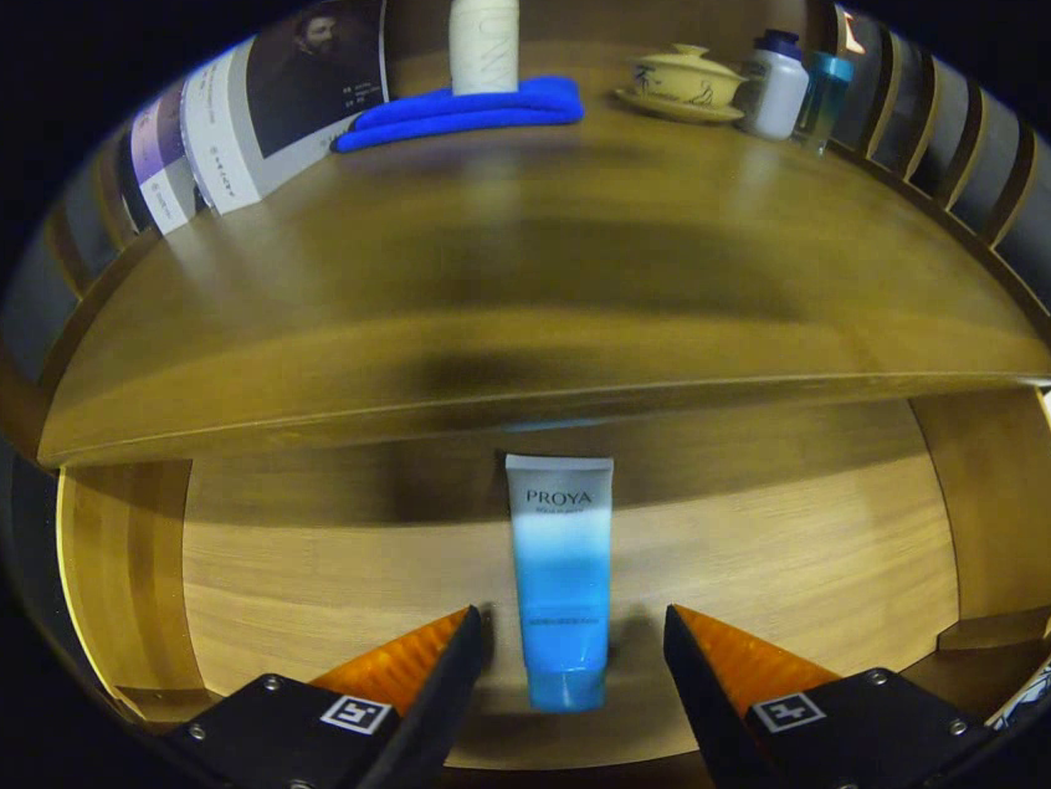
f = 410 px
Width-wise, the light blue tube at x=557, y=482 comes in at 36 millimetres.
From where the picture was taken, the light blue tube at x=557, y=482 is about 168 millimetres away.
